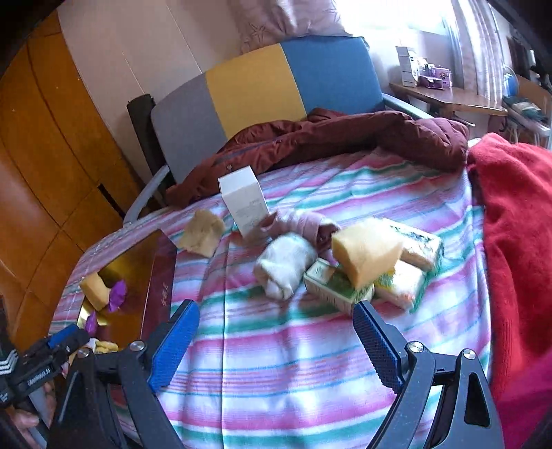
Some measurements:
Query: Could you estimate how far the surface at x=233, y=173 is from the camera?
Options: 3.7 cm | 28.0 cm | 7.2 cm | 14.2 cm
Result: 28.0 cm
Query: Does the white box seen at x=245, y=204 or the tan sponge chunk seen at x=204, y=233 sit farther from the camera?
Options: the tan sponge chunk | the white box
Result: the tan sponge chunk
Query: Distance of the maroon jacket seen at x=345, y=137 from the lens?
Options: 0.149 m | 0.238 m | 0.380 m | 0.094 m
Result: 0.380 m
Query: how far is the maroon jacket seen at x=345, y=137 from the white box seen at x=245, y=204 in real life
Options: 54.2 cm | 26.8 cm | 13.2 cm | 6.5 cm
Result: 26.8 cm
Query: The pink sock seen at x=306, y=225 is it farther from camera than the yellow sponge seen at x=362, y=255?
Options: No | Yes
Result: Yes
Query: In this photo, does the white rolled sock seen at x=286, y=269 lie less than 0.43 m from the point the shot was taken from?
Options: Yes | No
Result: Yes
